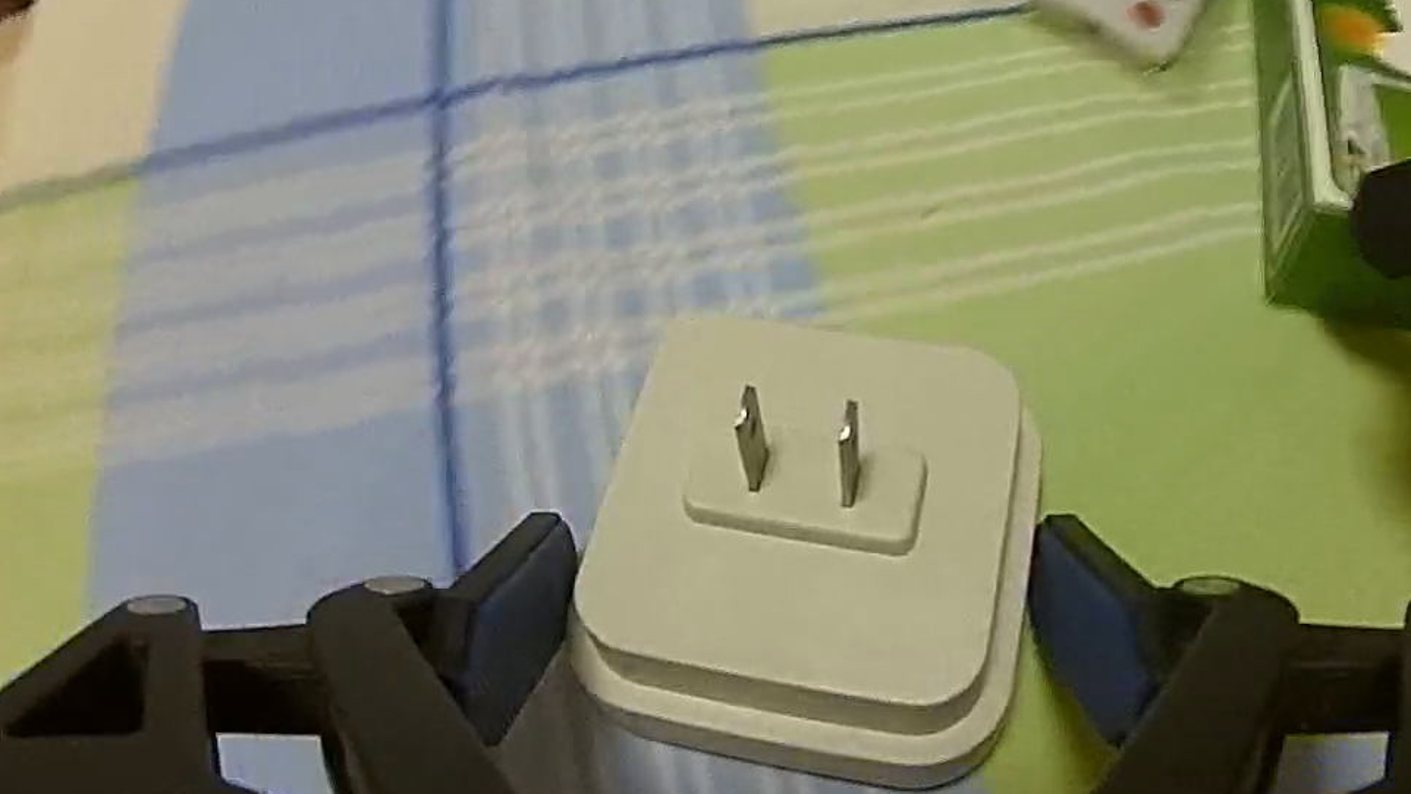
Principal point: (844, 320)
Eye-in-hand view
Q: Give three numbers, x, y, z, in cm: the position of the white charger relative to the camera, with axes x right, y down, z forward.
A: [-0.1, 3.8, 13.3]
